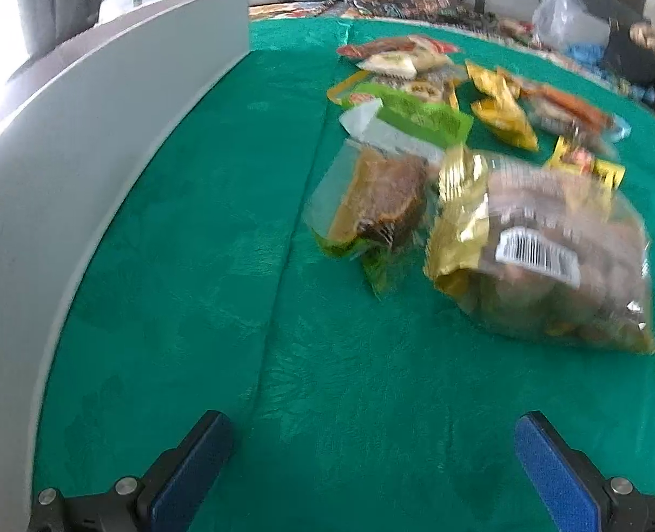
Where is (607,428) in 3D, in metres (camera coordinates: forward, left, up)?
(0.098, -0.127, -0.070)

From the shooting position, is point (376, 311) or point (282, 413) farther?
point (376, 311)

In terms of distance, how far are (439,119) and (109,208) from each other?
21.6 cm

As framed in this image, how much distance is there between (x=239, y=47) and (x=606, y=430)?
17.70 inches

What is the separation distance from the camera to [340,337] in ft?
0.429

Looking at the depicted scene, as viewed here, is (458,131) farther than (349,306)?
Yes

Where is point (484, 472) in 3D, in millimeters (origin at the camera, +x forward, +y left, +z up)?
(96, -57, -76)

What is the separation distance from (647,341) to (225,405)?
0.191 metres

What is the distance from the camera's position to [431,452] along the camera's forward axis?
0.103 m

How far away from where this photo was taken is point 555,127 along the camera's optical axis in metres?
0.230

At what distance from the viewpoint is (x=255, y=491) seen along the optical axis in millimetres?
97

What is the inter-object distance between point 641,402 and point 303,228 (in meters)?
0.200

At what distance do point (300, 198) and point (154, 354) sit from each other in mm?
107

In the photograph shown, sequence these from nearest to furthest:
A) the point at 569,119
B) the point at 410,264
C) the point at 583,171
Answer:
the point at 410,264, the point at 583,171, the point at 569,119

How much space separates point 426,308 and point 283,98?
21.3 cm

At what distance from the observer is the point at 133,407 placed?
114 mm

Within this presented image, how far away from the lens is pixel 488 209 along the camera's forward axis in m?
0.111

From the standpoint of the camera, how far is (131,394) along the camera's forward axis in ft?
0.384

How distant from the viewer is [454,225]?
0.381 ft

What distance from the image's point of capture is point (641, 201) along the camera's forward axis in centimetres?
19.6

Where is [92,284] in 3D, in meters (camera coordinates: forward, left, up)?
(0.150, 0.131, -0.004)

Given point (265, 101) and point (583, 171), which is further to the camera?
point (265, 101)

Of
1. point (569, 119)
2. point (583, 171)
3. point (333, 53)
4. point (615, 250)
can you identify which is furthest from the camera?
point (333, 53)
